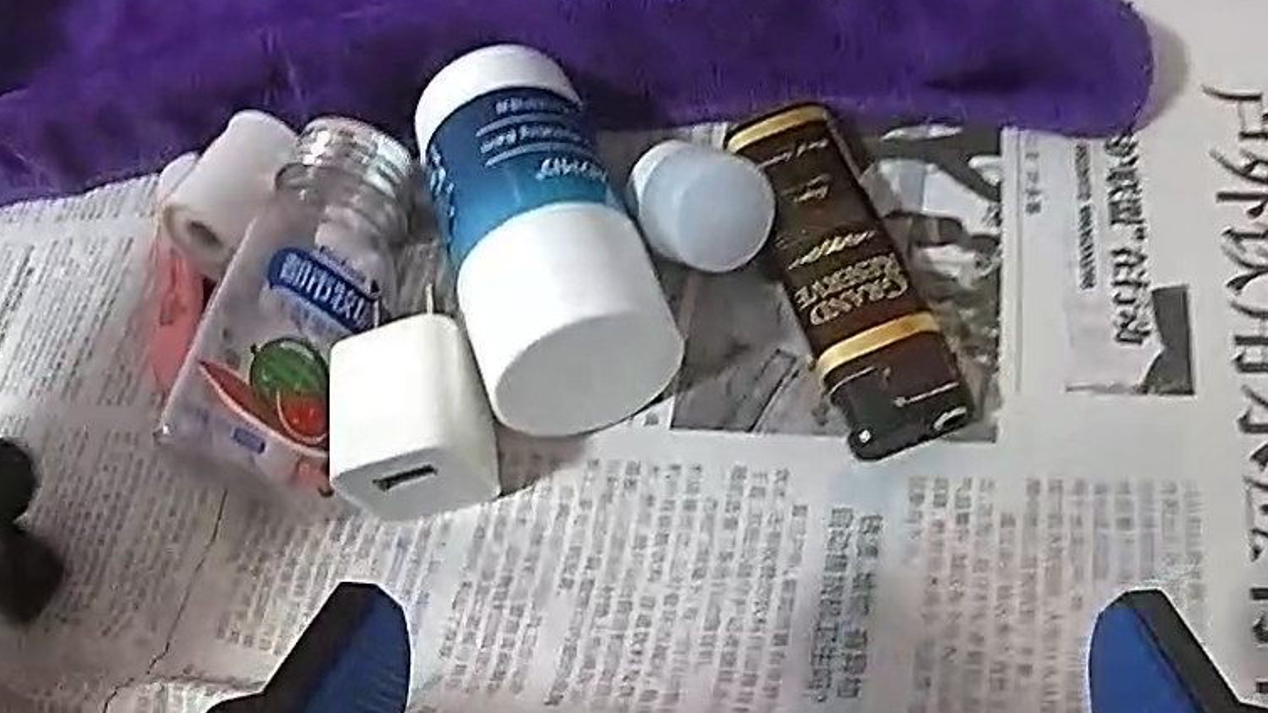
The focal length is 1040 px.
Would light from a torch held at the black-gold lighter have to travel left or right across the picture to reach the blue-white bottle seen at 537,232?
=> left
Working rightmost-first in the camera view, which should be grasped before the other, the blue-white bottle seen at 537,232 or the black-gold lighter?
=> the black-gold lighter
